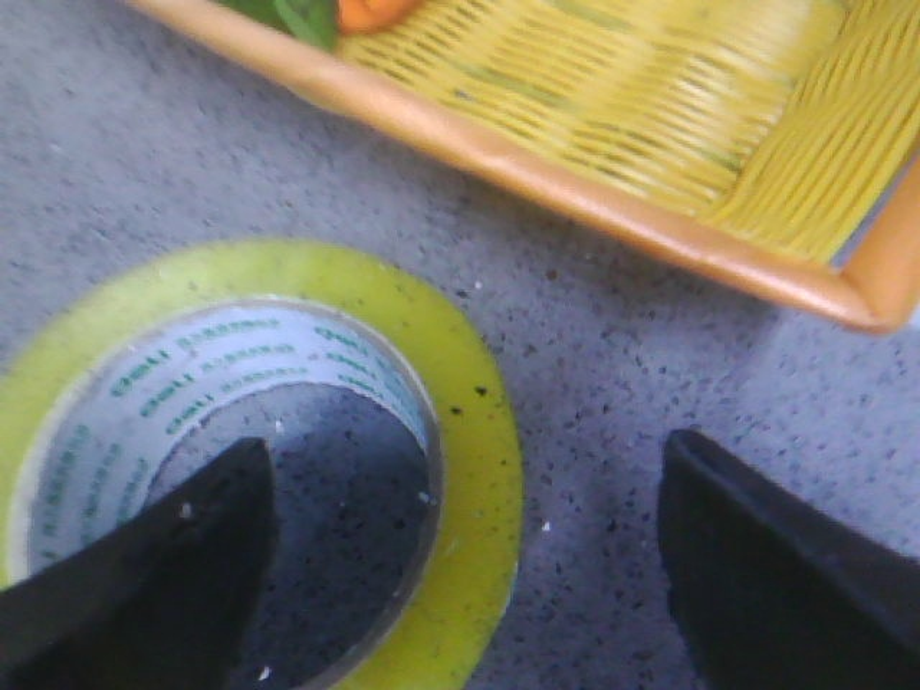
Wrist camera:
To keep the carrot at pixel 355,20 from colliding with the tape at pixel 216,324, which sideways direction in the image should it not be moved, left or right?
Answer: left
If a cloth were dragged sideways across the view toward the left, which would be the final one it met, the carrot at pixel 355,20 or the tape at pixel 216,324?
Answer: the tape
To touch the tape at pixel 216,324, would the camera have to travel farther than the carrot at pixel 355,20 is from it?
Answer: no
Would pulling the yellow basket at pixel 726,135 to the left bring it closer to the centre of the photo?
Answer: yes
